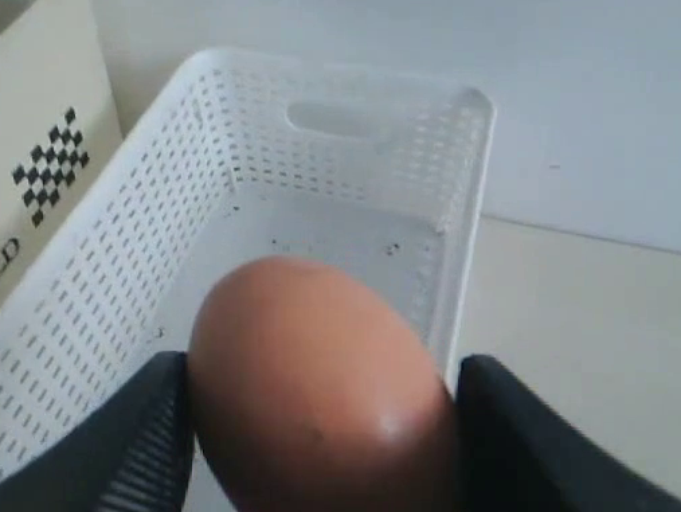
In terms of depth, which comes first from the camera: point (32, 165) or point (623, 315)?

point (32, 165)

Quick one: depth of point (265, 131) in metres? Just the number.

0.340

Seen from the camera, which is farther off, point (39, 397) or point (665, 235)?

point (665, 235)

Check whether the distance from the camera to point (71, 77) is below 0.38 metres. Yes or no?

Yes.

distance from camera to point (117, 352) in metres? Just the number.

0.297

